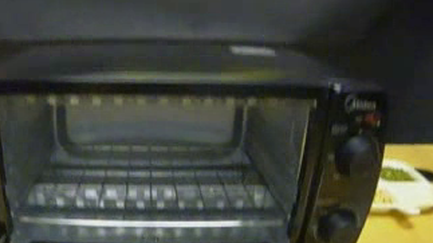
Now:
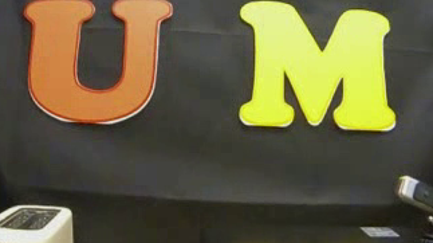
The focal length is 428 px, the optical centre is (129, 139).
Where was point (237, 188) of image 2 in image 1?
[104, 30]
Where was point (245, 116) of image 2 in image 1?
out of view
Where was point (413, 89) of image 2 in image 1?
out of view
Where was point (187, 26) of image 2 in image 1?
out of view
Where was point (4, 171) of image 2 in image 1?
out of view
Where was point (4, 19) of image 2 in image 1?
out of view
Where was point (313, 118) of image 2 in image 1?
out of view
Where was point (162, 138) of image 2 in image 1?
out of view
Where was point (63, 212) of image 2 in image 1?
out of view
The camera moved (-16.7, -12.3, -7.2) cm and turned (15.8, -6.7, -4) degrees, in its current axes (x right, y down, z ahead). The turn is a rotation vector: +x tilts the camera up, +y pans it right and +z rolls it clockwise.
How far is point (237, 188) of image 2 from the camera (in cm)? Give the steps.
Same point in image 1: (104, 30)
Lens distortion: too large to triangulate
Depth by eye ≈ 83.9 cm
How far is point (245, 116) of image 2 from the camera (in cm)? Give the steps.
Same point in image 1: out of view, so can't triangulate
Depth by eye ≈ 84.5 cm
